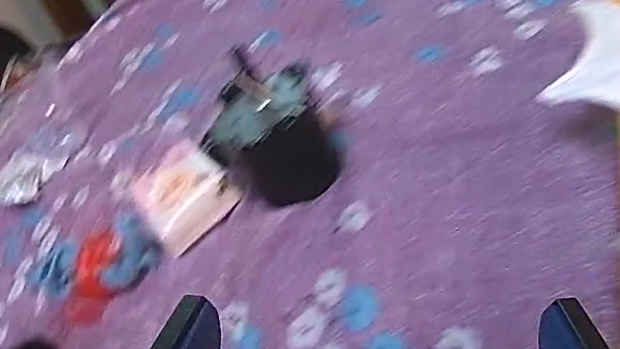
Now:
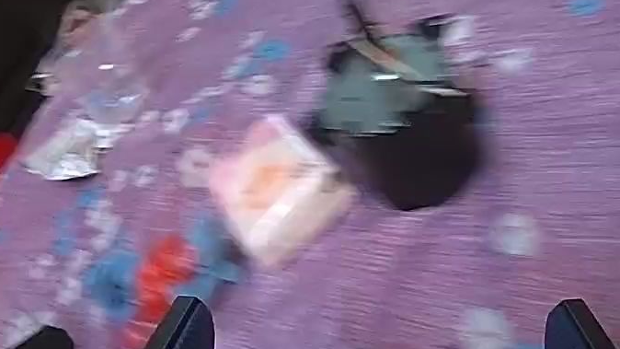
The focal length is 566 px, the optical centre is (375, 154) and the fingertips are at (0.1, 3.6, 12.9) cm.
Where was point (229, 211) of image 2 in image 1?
[147, 214]
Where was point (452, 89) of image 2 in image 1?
[304, 111]
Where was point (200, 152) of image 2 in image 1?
[126, 174]
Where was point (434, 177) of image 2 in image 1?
[297, 179]
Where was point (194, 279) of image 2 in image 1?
[120, 266]
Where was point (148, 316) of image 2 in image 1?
[80, 297]
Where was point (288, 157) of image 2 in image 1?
[191, 171]
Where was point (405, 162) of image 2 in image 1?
[275, 168]
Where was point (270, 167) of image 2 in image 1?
[178, 179]
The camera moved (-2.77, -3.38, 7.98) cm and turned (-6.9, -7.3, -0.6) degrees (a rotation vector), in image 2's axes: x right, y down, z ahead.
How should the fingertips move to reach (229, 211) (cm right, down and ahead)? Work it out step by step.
Same point in image 1: (147, 214)
Lens distortion: large, but it has little effect on this depth
Without the rotation = (147, 214) rotated by (6.9, 7.3, 0.6) degrees = (228, 143)
Parallax in y = 143 − 211 = -68 px
Pixels from centre = 143 − 154 = -11 px
Depth = (focal length × move down − pixels from centre × move ahead) ÷ parallax = (566 × (-3.38) − (-11) × 7.98) ÷ (-68) = (-1913.08 − (-87.78)) ÷ (-68) = -1825.3 ÷ (-68) = 26.8 cm
Right of the camera ≈ -7.1 cm
Down from the camera ≈ 2.7 cm
From the fingertips = (right, down, depth) − fingertips = (-7.1, 2.7, 26.8) − (0.1, 3.6, 12.9) = (-7.2, -0.9, 13.9) cm
Between the fingers? no
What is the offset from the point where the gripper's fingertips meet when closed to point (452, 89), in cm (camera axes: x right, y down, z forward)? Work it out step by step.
Same point in image 1: (304, 111)
Lens distortion: small
Without the rotation = (304, 111) rotated by (6.9, 7.3, 0.6) degrees = (377, 42)
Parallax in x = 377 − 452 = -75 px
Pixels from centre = 377 − 375 = 2 px
Depth = (focal length × move right − pixels from centre × move ahead) ÷ parallax = (566 × (-2.77) − 2 × 7.98) ÷ (-75) = (-1567.82 − 15.96) ÷ (-75) = -1583.78 ÷ (-75) = 21.1 cm
Right of the camera = (x − centre x) × depth ÷ focal length = (452 − 375) × 21.1 ÷ 566 = 2.9 cm
Down from the camera = (y − centre y) × depth ÷ focal length = (89 − 154) × 21.1 ÷ 566 = -2.4 cm
From the fingertips = (right, down, depth) − fingertips = (2.9, -2.4, 21.1) − (0.1, 3.6, 12.9) = (2.8, -6.0, 8.2) cm
Between the fingers? no
